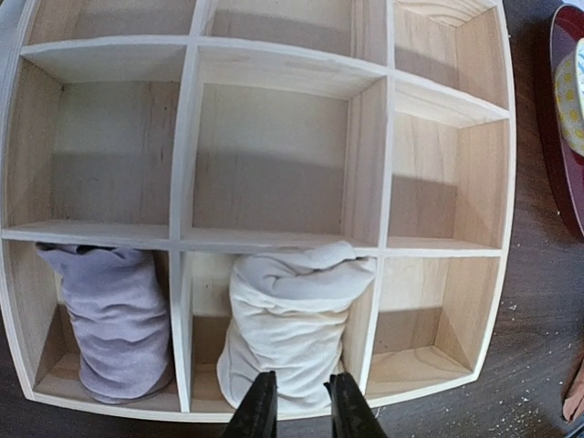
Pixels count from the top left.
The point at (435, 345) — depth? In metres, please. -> Around 0.204m.
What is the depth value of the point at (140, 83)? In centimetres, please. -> Roughly 13.9cm.
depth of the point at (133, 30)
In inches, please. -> 5.3in from the camera.
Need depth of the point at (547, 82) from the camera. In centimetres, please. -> 18.9cm or so.
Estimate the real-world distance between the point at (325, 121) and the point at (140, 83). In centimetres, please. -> About 10.7cm apart.
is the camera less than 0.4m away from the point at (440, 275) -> yes
